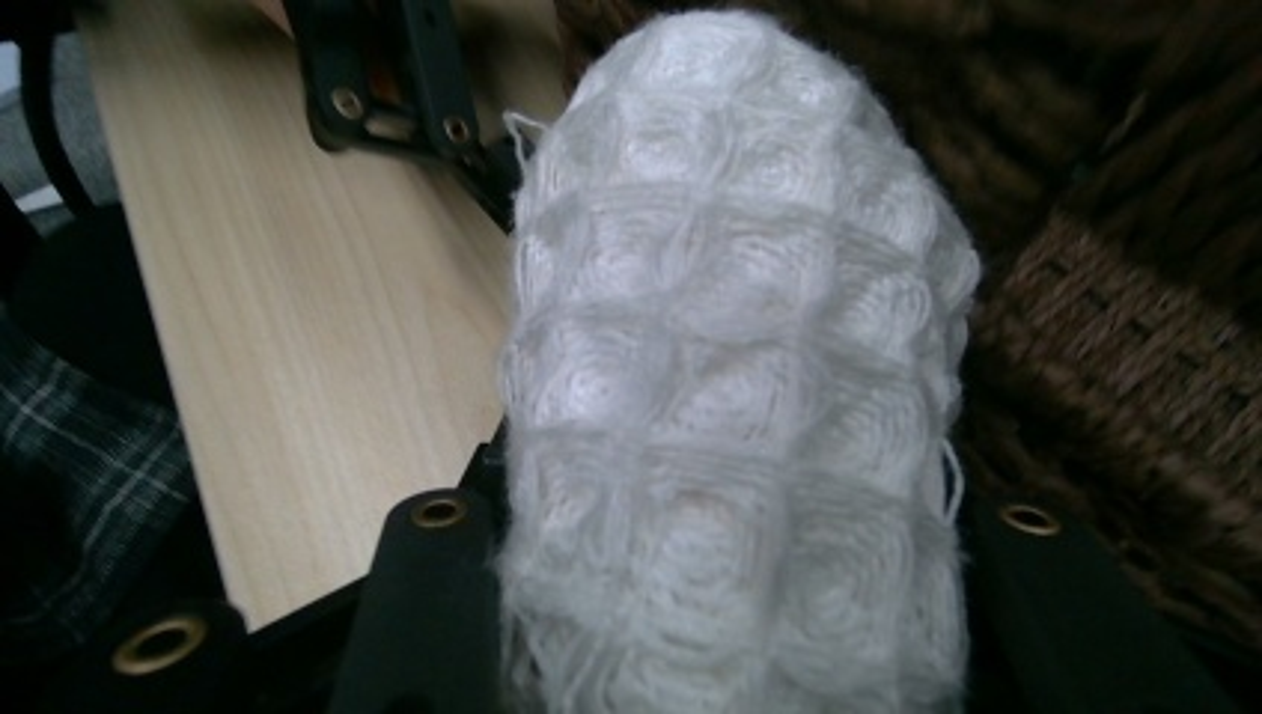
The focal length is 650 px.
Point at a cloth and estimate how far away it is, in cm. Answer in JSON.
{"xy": [727, 343], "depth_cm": 6.6}
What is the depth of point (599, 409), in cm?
6.6
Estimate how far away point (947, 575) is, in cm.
6.6
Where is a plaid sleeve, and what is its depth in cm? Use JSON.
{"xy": [72, 432], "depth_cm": 21.3}
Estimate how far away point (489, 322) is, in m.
0.172
